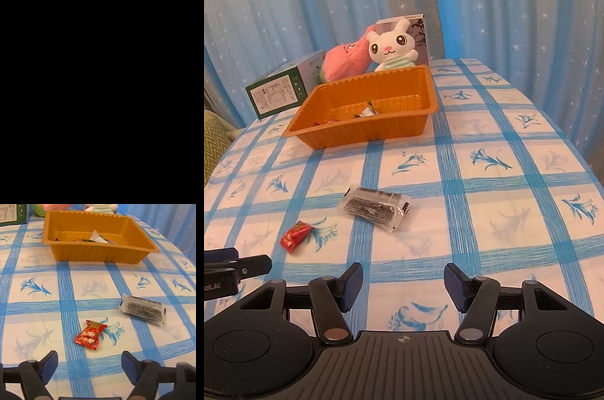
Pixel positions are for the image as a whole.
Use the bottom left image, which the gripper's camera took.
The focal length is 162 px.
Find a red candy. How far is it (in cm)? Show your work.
Location: (91, 335)
Endpoints: (84, 346), (95, 321)
Size in the image = √((95 − 84)² + (346 − 321)²) = 27 px
Physical size ≈ 4.1 cm
Depth = focal length × physical size / size in the image = 162 × 4.1 / 27 = 24.6 cm
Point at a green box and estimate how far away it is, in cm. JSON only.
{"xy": [2, 212], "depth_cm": 41.7}
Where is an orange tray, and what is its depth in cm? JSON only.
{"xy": [94, 252], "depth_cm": 34.0}
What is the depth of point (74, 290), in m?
0.300
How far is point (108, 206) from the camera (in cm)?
48.1
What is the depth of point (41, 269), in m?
0.327
